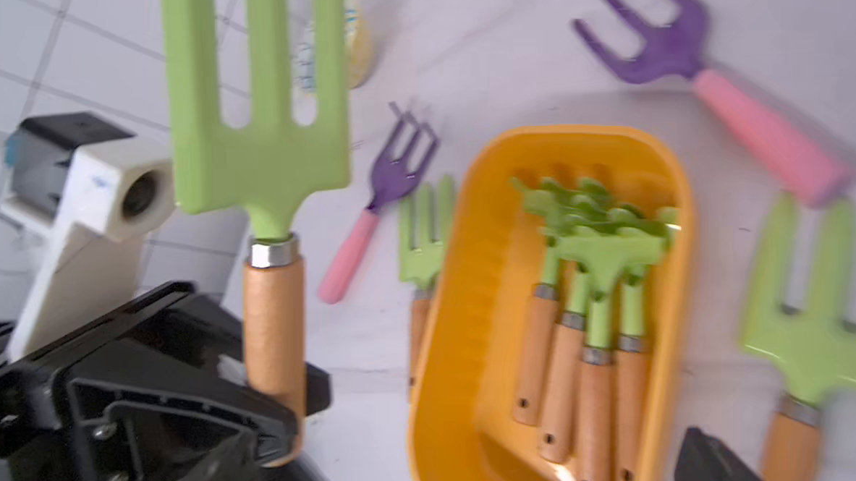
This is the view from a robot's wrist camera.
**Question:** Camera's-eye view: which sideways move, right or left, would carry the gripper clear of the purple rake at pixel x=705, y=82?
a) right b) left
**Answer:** b

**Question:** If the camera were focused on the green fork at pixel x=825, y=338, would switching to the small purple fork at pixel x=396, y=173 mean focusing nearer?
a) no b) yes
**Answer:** a

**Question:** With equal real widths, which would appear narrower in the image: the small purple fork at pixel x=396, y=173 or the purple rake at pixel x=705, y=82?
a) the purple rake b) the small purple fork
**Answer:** b

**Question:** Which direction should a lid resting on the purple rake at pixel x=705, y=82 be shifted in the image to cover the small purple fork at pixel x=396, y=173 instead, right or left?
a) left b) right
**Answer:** a

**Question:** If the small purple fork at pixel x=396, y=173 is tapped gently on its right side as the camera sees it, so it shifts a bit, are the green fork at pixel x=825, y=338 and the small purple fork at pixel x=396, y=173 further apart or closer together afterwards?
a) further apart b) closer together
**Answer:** a

